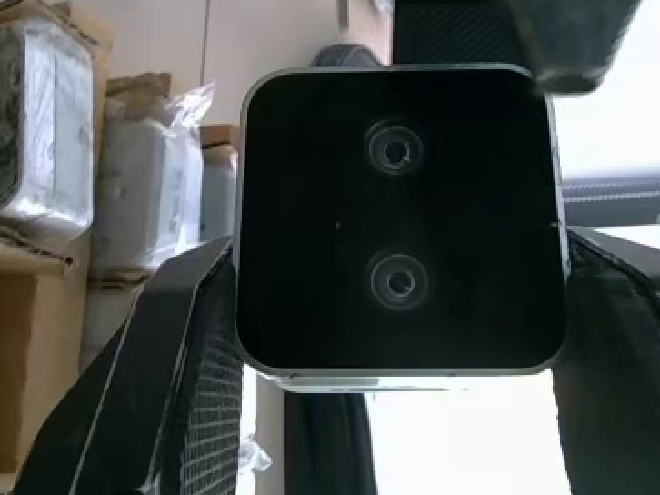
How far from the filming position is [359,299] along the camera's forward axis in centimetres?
9.4

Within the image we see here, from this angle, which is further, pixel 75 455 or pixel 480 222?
pixel 480 222

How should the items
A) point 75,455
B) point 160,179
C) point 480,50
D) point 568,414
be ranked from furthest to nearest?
1. point 160,179
2. point 480,50
3. point 568,414
4. point 75,455

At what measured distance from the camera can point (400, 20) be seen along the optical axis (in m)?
0.122

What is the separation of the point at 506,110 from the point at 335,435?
0.995 feet

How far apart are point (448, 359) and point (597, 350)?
1.8 centimetres

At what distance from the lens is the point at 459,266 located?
9.3cm

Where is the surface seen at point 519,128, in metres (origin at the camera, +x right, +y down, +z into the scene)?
(0.025, -0.016, 0.096)

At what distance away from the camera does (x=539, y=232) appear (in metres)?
0.092

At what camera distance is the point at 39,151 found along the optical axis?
14.7 cm

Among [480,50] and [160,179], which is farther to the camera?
[160,179]

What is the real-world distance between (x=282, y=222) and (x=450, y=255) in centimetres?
2.2

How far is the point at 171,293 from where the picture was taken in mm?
83

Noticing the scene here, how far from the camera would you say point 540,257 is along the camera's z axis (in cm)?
9.1

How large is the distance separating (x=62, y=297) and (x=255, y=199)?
9.3 centimetres

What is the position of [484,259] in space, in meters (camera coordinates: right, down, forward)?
(0.020, 0.001, 0.092)

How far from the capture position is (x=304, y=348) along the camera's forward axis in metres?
0.094

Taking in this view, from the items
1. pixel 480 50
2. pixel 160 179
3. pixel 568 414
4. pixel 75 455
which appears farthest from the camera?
pixel 160 179

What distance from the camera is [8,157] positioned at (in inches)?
5.64

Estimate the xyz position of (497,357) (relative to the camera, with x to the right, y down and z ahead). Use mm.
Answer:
(21, 14, 90)

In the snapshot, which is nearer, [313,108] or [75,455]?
[75,455]

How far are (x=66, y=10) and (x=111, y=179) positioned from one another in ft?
0.152
